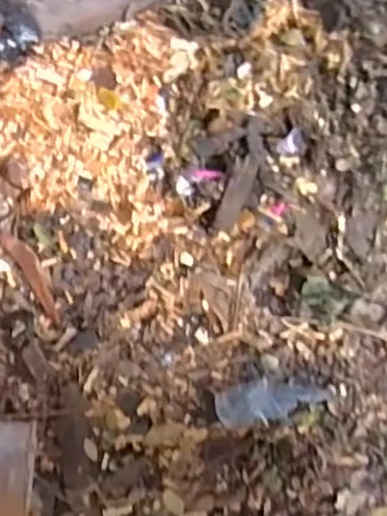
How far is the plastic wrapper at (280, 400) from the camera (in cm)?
72.1
